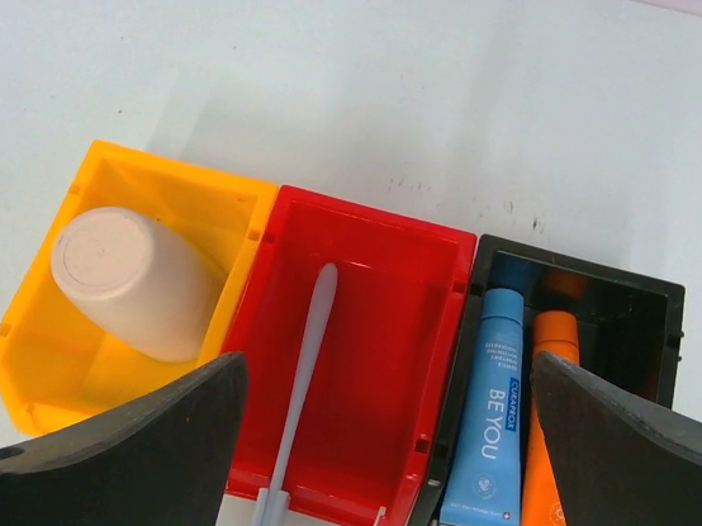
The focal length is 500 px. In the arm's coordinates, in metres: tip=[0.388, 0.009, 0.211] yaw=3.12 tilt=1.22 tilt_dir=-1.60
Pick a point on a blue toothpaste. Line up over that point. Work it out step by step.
Blue toothpaste: at (483, 491)
Spot straight below the gripper: (384, 426)
Offset right in the picture ≈ 0.056 m
Offset up in the picture ≈ -0.040 m
Picture right, in the arm's axes = (cos(yaw), sin(yaw)) = (cos(3.12), sin(3.12)) = (-1.000, 0.022)
Picture up, in the arm's axes = (-sin(yaw), cos(yaw)) = (-0.022, -1.000)
Move = offset right * picture right + offset up * picture up = 0.056 * (-1.000, 0.022) + (-0.040) * (-0.022, -1.000) = (-0.055, 0.041) m
Goal = tip + move = (0.388, 0.009) + (-0.055, 0.041) = (0.333, 0.050) m
Length of the move = sqrt((-0.055)^2 + 0.041^2) = 0.069 m
Lined up already (within 0.02 m)? 0.069 >= 0.02, so no
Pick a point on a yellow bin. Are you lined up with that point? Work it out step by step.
Yellow bin: at (58, 370)
Spot straight below the gripper: (384, 426)
Offset right in the picture ≈ -0.204 m
Offset up in the picture ≈ 0.031 m
Picture right, in the arm's axes = (cos(yaw), sin(yaw)) = (cos(3.12), sin(3.12)) = (-1.000, 0.022)
Picture up, in the arm's axes = (-sin(yaw), cos(yaw)) = (-0.022, -1.000)
Move = offset right * picture right + offset up * picture up = -0.204 * (-1.000, 0.022) + 0.031 * (-0.022, -1.000) = (0.203, -0.035) m
Goal = tip + move = (0.388, 0.009) + (0.203, -0.035) = (0.591, -0.026) m
Length of the move = sqrt(0.203^2 + (-0.035)^2) = 0.206 m
Lined up (within 0.02 m)? 0.206 >= 0.02, so no
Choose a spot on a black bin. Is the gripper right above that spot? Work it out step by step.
Black bin: at (627, 311)
Spot straight below the gripper: (384, 426)
Offset right in the picture ≈ 0.152 m
Offset up in the picture ≈ 0.064 m
Picture right, in the arm's axes = (cos(yaw), sin(yaw)) = (cos(3.12), sin(3.12)) = (-1.000, 0.022)
Picture up, in the arm's axes = (-sin(yaw), cos(yaw)) = (-0.022, -1.000)
Move = offset right * picture right + offset up * picture up = 0.152 * (-1.000, 0.022) + 0.064 * (-0.022, -1.000) = (-0.153, -0.061) m
Goal = tip + move = (0.388, 0.009) + (-0.153, -0.061) = (0.235, -0.052) m
Length of the move = sqrt((-0.153)^2 + (-0.061)^2) = 0.165 m
Lined up (within 0.02 m)? 0.165 >= 0.02, so no
